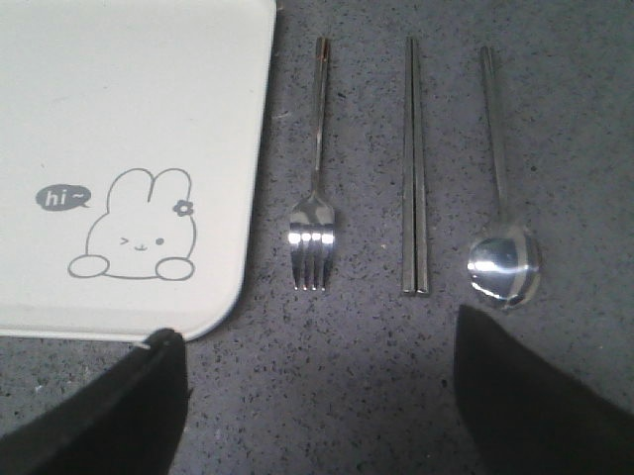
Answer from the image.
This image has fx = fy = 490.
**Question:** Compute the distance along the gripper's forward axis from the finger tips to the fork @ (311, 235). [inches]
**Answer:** approx. 6.0 inches

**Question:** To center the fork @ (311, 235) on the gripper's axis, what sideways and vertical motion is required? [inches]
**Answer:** left: 0.2 inches, then down: 1.1 inches

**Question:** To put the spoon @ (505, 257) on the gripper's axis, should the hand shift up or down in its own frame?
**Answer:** down

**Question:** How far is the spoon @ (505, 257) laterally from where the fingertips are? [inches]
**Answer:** right: 3.9 inches

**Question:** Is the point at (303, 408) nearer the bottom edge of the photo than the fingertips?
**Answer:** yes

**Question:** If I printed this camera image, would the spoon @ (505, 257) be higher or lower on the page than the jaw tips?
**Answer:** higher

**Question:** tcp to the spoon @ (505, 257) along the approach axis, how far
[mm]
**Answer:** approx. 142 millimeters

